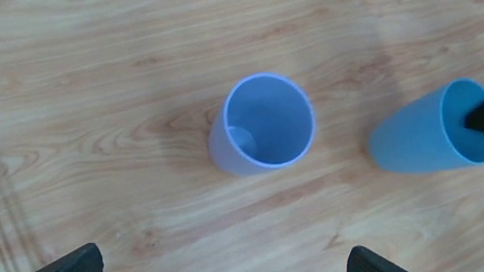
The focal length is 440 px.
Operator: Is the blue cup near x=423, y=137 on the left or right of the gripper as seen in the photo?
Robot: Confirmed: right.
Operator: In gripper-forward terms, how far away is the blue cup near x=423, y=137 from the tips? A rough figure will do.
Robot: 22 centimeters.
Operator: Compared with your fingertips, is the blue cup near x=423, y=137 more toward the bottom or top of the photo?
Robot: The blue cup near x=423, y=137 is nearer the top of the photo than the fingertips.
